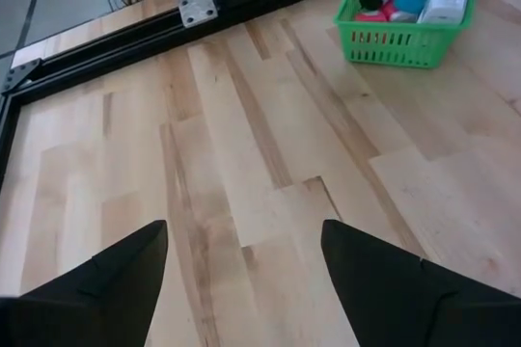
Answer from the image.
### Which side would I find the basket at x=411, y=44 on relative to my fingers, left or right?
Right

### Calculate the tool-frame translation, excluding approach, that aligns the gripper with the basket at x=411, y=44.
17.6 centimetres right, 7.3 centimetres up

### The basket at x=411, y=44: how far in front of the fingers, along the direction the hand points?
Roughly 22.8 centimetres

